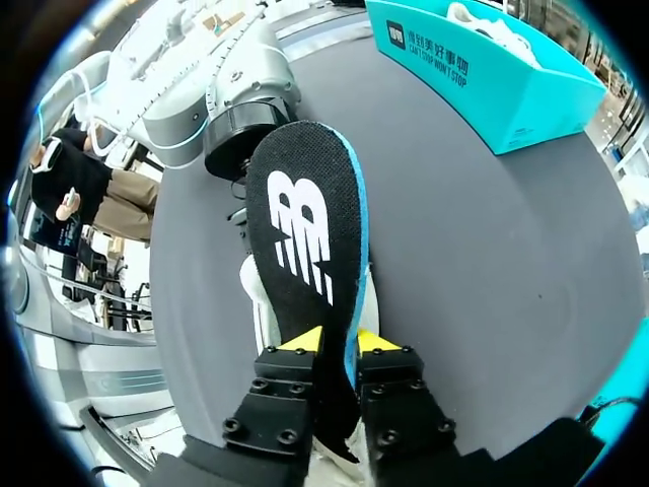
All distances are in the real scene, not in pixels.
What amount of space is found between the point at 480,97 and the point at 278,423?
1.042 ft

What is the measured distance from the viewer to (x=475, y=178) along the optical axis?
0.651 feet

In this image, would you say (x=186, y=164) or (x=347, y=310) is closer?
(x=347, y=310)

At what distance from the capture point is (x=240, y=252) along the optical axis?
259mm

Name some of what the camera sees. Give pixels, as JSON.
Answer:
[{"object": "black insole", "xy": [305, 233]}]

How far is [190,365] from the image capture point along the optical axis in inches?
9.64

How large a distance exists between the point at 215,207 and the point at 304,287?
0.916 feet

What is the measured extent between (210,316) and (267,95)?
0.285 m

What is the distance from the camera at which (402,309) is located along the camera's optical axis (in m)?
0.191

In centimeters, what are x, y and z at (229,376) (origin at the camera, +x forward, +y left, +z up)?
(22.2, 15.0, -17.2)

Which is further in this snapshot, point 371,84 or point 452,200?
point 371,84

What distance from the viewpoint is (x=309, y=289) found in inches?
4.14

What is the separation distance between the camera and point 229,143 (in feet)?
0.367

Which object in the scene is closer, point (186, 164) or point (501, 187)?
point (501, 187)

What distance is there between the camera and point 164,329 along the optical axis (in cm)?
28.1

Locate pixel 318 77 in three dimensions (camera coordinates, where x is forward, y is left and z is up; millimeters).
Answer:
(321, 43, 342)

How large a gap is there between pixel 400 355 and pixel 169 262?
42.1cm

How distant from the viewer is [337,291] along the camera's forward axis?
95 mm
